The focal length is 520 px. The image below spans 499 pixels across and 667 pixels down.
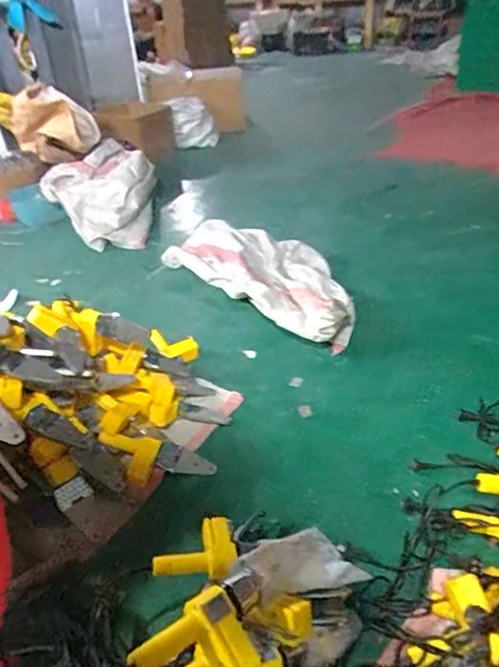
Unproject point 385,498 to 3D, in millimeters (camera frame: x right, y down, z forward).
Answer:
(292, 355, 1103)

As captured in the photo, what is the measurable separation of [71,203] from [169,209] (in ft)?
2.02

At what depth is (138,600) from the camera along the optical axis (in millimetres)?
932

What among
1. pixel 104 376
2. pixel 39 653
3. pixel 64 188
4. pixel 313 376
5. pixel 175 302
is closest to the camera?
pixel 39 653

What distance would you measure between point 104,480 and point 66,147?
1741 millimetres

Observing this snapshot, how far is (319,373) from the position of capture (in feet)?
4.87

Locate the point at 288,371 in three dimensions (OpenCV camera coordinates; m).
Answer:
(0.113, 0.108, 1.478)

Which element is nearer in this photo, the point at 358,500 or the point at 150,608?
the point at 150,608

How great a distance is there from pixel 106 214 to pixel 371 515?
5.289ft

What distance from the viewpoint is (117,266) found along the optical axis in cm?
206.2

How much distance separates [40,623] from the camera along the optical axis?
88.5 cm

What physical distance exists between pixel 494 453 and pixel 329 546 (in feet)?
1.48

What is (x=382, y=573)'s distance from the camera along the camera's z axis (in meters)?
0.96

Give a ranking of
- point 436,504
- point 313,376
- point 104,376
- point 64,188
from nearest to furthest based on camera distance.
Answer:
point 436,504 < point 104,376 < point 313,376 < point 64,188

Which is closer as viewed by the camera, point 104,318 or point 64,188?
point 104,318

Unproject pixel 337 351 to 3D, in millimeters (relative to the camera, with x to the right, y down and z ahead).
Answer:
(262, 53, 1530)

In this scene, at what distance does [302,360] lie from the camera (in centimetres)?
152.3

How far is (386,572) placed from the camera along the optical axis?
37.89 inches

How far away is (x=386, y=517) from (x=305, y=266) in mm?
789

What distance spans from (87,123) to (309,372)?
1.54 meters

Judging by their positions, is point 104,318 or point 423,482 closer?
point 423,482

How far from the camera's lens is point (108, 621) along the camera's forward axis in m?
0.90

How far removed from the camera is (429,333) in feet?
5.96
